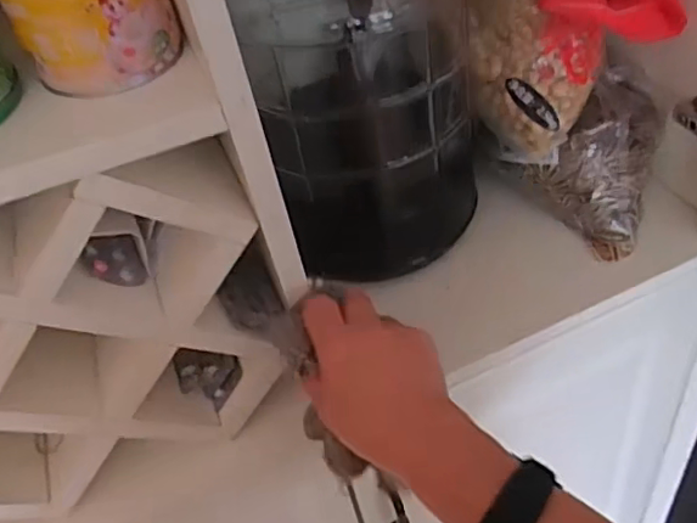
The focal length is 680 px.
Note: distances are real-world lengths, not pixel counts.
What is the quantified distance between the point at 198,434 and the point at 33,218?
0.21 meters

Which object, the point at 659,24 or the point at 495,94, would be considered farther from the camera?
the point at 495,94

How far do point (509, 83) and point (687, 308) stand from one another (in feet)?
1.01

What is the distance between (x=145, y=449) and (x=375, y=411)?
20.7cm

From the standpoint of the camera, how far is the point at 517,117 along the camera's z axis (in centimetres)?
59.9

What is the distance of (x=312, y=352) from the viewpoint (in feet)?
1.46

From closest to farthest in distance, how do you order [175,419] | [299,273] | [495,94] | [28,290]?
[28,290]
[299,273]
[175,419]
[495,94]

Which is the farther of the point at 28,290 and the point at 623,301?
the point at 623,301

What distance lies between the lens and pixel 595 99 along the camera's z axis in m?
0.63

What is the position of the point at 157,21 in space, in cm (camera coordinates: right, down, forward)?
(-10.4, -13.4, 38.0)

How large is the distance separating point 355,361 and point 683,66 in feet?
1.38

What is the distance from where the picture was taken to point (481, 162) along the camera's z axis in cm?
69.8

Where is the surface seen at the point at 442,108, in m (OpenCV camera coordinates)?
(0.083, -0.134, 0.578)

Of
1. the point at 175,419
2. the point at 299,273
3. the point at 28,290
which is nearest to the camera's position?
the point at 28,290

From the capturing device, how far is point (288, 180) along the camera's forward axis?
0.54 metres

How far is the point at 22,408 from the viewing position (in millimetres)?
471

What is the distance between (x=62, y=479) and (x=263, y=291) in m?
0.20

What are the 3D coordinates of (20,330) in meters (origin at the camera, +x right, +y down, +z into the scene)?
(-0.193, 0.039, 0.428)

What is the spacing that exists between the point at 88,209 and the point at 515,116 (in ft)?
1.25

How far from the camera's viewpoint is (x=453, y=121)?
0.58 metres

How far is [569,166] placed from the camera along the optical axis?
0.62 meters

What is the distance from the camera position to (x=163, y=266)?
0.48 m
